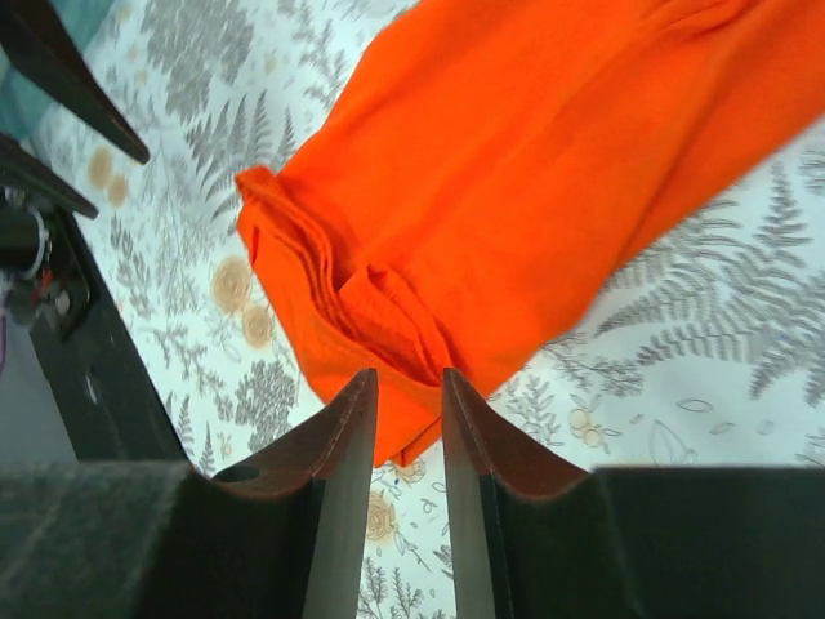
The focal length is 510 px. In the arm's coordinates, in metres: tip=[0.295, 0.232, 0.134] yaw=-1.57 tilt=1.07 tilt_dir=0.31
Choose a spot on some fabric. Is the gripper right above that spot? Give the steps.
Fabric: pixel (407, 241)
Going straight down, the gripper lands at: (529, 377)
Gap right in the picture ≈ -0.061 m
Gap up in the picture ≈ 0.073 m
Picture right, in the arm's axes = (cos(yaw), sin(yaw)) = (cos(-1.57), sin(-1.57)) = (0.001, -1.000)
Picture up, in the arm's axes = (-sin(yaw), cos(yaw)) = (1.000, 0.001)
Move = gap right × picture right + gap up × picture up = -0.061 × (0.001, -1.000) + 0.073 × (1.000, 0.001) = (0.073, 0.061) m
Goal = tip + move = (0.295, 0.232) + (0.073, 0.061) = (0.368, 0.293) m
Distance to move = √(0.073² + 0.061²) = 0.095 m
Lined up (within 0.02 m)? 0.095 ≥ 0.02, so no
